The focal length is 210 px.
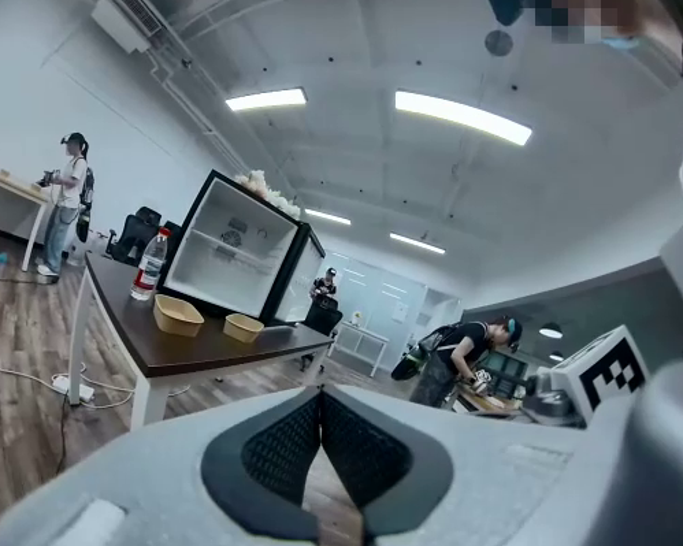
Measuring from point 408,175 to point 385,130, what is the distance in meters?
1.067

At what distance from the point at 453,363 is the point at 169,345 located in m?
1.785

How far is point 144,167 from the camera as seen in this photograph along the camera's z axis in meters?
2.104

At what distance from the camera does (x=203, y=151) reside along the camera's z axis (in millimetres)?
2970

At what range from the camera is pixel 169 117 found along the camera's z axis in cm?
213.3

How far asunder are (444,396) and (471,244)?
14.863 ft

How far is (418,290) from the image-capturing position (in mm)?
5224

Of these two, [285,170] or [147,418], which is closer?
[147,418]

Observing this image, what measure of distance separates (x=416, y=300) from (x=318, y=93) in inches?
190.85

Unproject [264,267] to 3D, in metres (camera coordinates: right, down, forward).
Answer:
(-0.354, -0.028, 0.916)

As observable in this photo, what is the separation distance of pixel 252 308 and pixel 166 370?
573 millimetres

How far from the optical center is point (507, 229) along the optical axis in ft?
12.639

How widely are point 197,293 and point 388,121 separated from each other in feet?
11.417

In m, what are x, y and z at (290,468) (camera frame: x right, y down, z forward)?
(-0.020, 0.082, 0.064)

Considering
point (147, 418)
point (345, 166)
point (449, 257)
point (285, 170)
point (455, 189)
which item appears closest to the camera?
point (147, 418)

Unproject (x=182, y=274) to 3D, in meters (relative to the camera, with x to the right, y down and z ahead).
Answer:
(-0.683, -0.001, 0.748)

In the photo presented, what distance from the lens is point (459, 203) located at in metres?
3.918

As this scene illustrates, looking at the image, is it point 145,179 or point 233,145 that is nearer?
point 145,179

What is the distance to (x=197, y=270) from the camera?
2.596 feet

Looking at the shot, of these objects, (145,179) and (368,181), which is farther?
(368,181)

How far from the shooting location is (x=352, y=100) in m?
2.638

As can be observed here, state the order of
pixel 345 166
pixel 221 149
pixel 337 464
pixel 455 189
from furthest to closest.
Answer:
pixel 345 166 > pixel 455 189 > pixel 221 149 > pixel 337 464

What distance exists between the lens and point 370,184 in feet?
14.643
